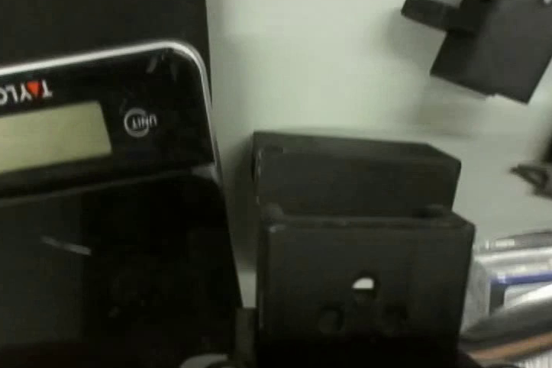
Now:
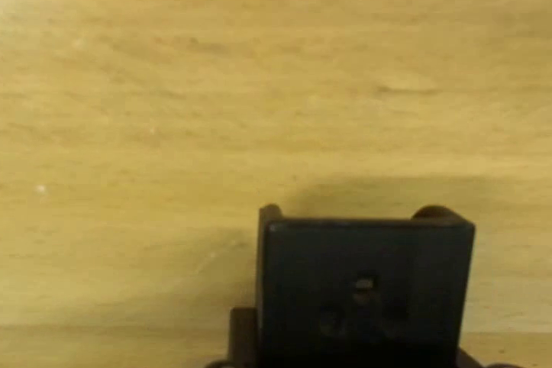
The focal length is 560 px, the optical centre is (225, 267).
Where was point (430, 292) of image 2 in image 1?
moved
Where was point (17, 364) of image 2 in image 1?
out of view
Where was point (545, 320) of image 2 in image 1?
out of view
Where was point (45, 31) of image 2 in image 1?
out of view
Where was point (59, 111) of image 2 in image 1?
out of view
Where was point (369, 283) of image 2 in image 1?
moved
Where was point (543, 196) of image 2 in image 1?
out of view
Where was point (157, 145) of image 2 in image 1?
out of view
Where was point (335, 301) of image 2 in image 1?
moved
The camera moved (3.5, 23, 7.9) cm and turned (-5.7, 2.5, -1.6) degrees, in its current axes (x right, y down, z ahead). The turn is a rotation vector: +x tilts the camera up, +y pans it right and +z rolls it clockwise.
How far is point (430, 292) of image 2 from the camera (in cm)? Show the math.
Same point in image 1: it moved, so can't triangulate
Depth by eye ≈ 12.1 cm
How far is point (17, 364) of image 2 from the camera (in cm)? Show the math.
Same point in image 1: out of view, so can't triangulate
Depth by eye ≈ 18.7 cm
